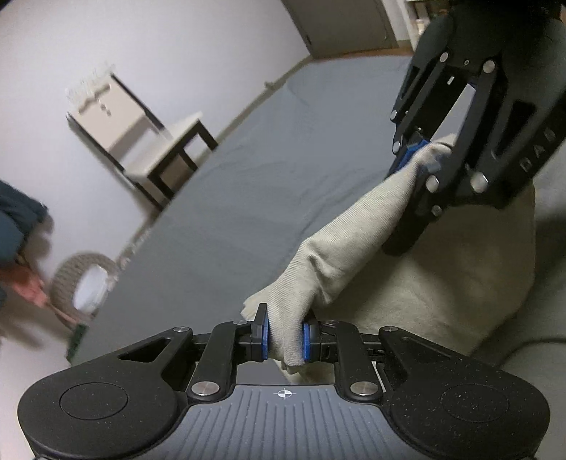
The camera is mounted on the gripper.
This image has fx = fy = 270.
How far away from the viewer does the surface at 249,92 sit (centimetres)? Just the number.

193.5

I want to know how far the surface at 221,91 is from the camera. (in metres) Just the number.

1.752

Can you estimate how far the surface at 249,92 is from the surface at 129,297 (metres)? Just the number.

1.906

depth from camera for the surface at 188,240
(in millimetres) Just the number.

478

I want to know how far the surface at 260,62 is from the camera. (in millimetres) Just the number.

1947

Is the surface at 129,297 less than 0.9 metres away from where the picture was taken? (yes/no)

yes

